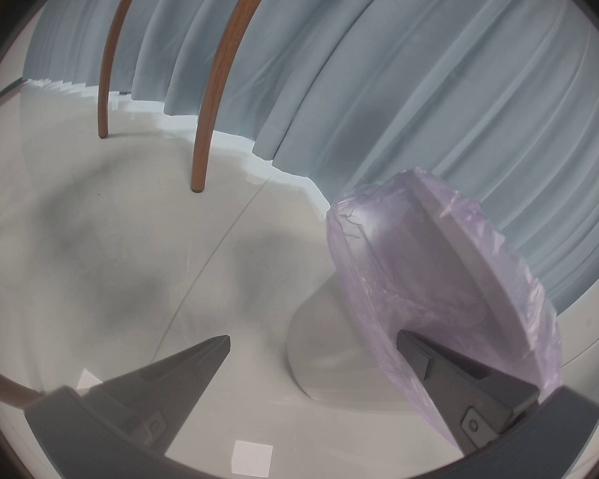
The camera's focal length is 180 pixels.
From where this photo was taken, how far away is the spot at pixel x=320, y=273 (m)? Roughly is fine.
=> Around 0.36 meters.
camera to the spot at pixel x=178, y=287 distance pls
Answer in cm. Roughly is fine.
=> Around 21 centimeters.
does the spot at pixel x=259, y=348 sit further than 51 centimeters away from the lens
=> No.
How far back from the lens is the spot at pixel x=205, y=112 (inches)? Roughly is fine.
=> Around 9 inches.
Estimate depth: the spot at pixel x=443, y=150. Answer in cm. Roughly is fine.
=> Around 37 centimeters.
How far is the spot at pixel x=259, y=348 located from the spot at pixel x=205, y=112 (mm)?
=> Around 352 millimeters.
